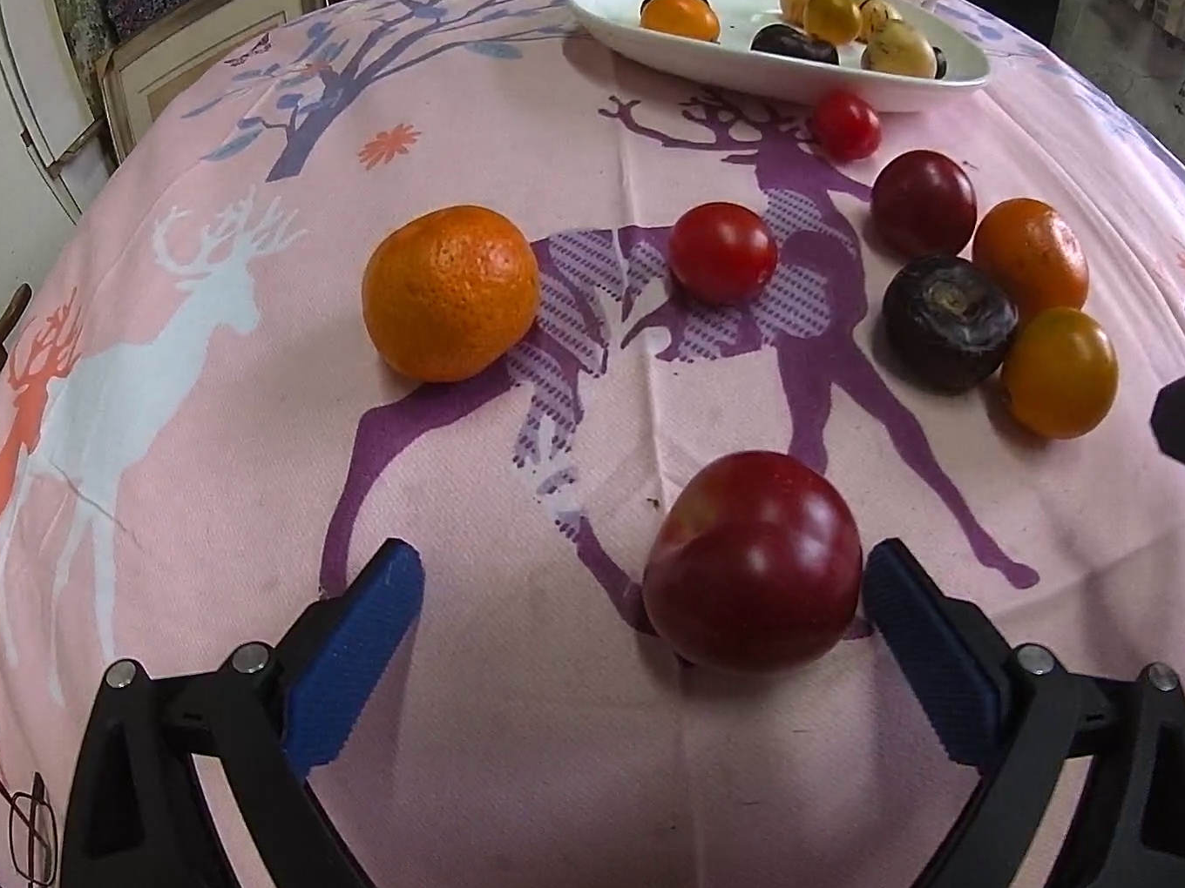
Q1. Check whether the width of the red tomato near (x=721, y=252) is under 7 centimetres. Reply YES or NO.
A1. YES.

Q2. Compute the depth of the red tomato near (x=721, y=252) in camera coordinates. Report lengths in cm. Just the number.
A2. 13.8

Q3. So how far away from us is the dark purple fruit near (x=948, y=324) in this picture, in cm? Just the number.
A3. 12.5

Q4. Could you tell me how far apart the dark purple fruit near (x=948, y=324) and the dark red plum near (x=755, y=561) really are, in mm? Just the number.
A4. 91

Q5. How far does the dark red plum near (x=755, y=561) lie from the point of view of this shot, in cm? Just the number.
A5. 7.8

